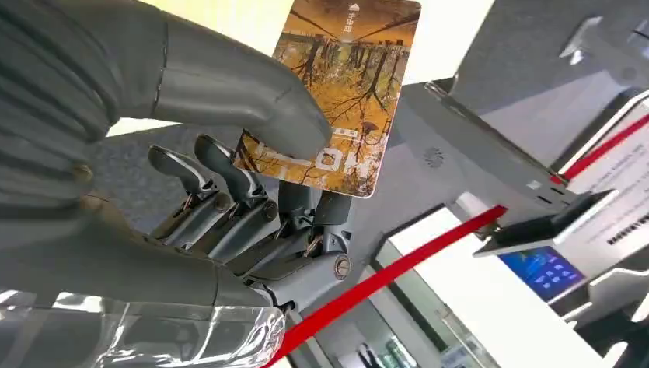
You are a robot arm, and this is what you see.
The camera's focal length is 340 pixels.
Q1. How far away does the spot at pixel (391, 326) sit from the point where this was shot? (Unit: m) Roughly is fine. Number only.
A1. 3.5

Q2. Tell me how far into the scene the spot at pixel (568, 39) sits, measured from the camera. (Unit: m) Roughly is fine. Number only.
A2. 2.7

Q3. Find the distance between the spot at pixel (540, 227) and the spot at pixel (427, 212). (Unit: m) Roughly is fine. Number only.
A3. 2.7

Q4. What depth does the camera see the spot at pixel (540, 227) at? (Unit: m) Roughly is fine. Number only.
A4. 1.1

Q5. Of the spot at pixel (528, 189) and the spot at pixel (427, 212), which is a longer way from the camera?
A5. spot at pixel (427, 212)

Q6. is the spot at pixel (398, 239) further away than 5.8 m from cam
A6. no

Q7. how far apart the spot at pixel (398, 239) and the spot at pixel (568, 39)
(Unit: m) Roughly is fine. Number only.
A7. 2.3

